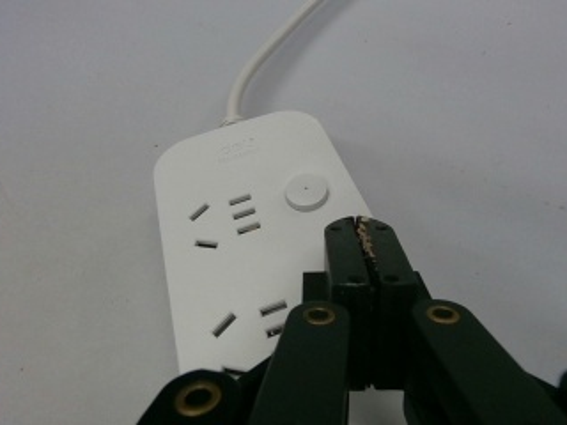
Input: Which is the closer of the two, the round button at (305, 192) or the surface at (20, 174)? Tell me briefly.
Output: The round button at (305, 192), it seems.
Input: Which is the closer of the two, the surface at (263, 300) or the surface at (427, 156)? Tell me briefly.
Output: The surface at (263, 300), it seems.
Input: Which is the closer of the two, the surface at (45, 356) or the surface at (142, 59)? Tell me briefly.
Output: The surface at (45, 356), it seems.
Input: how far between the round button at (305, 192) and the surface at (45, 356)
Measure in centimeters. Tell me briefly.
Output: Somewhere around 11.1 centimeters.
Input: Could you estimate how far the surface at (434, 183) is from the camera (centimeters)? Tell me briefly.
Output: 16.3 centimeters, roughly.
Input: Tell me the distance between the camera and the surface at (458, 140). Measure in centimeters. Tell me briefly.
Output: Looks like 17.4 centimeters.
